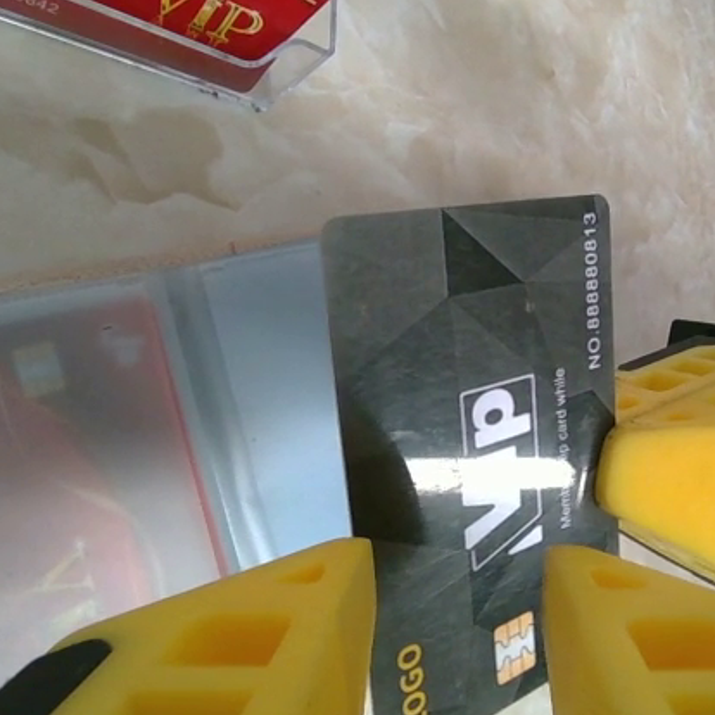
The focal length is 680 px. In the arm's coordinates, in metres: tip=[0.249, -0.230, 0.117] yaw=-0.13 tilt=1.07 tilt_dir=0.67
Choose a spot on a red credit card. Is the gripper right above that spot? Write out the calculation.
Red credit card: at (71, 479)
Where the gripper would land: (402, 568)
Offset right in the image ≈ -0.014 m
Offset up in the image ≈ 0.012 m
Image right, in the arm's axes = (cos(yaw), sin(yaw)) = (cos(-0.13), sin(-0.13)) = (0.992, -0.130)
Image up, in the arm's axes = (-sin(yaw), cos(yaw)) = (0.130, 0.992)
Move = offset right × image right + offset up × image up = -0.014 × (0.992, -0.130) + 0.012 × (0.130, 0.992) = (-0.012, 0.014) m
New position = tip + move = (0.249, -0.230) + (-0.012, 0.014) = (0.237, -0.216) m
Length of the move = √((-0.012)² + 0.014²) = 0.018 m
Lined up (within 0.02 m)? 0.018 < 0.02, so yes
